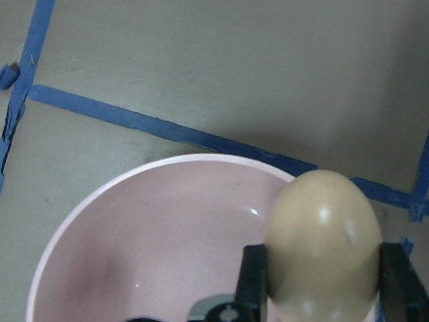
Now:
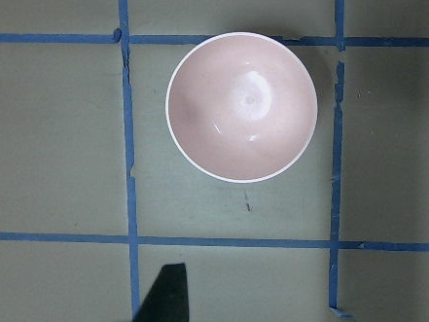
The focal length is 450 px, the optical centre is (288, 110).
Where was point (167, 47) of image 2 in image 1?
[98, 125]
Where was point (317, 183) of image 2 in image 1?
out of view
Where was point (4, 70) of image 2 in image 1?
out of view
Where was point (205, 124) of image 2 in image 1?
[123, 296]
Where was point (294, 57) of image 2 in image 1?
hidden
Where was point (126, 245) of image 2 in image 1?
out of view
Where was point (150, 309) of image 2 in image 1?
on the gripper
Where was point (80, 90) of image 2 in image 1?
out of view
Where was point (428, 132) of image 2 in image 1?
out of view
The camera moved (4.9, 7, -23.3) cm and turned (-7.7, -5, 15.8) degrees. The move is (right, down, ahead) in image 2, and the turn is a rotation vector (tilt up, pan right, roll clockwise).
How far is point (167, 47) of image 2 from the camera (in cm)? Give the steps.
Same point in image 1: (98, 125)
Lens distortion: small
With the camera's turn undone = (98, 125) rotated by (7.7, 5, -15.8) degrees = (145, 110)
Shift in y = 110 − 47 = 63 px
Pixels from centre = 110 − 110 = 0 px
Depth = (focal length × move down − pixels from centre × move ahead) / shift = (450 × 7 − 0 × (-23.3)) / 63 = (3150 − 0) / 63 = 3150 / 63 = 50.0 cm
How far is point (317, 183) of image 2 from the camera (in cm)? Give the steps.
Same point in image 1: out of view, so can't triangulate
Depth ≈ 51.8 cm
